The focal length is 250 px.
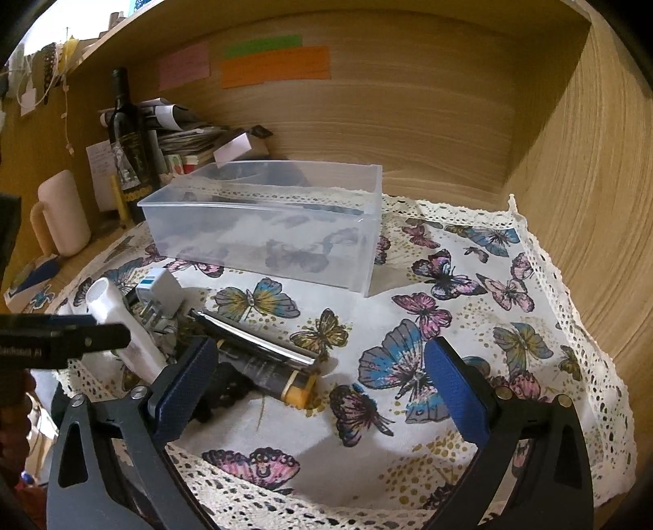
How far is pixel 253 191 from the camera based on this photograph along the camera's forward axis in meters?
0.37

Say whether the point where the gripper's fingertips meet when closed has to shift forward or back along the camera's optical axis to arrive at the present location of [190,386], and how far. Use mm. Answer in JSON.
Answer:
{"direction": "back", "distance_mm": 52}

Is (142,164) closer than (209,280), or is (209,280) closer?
(209,280)

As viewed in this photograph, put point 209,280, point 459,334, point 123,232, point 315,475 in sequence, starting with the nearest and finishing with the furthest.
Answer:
point 315,475, point 459,334, point 209,280, point 123,232

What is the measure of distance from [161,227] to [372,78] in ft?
1.21

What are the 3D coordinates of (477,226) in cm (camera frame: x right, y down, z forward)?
(22.5, -6.4, 30.7)

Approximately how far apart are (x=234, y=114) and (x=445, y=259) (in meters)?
0.43

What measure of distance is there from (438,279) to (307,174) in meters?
0.22

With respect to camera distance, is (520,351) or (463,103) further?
(463,103)

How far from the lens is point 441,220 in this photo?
1.075ft

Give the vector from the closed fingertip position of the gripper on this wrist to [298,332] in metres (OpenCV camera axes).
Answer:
(-0.018, 0.011, 0.058)

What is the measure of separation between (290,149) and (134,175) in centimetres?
27.7

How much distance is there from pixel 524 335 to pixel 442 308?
0.274 feet

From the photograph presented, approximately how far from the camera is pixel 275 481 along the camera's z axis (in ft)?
0.32

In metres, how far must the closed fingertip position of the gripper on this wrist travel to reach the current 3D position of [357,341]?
0.06

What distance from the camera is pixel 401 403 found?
13.7 cm

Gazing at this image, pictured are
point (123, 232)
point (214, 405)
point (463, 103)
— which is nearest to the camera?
point (214, 405)

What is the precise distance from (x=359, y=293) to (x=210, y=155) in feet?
1.13

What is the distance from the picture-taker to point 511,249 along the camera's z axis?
268mm

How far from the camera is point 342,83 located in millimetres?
321

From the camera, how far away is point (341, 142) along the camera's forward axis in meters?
0.39

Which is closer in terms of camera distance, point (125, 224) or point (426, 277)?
point (426, 277)

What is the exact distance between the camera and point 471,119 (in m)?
0.30

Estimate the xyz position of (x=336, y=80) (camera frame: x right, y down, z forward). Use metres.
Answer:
(0.026, -0.307, 0.320)

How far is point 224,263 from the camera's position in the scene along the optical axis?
0.24m

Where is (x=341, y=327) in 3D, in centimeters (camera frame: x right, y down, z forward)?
(1.6, 4.4, 19.1)

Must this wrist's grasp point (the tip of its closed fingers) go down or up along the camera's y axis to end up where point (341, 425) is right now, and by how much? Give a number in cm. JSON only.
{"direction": "down", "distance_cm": 5.5}
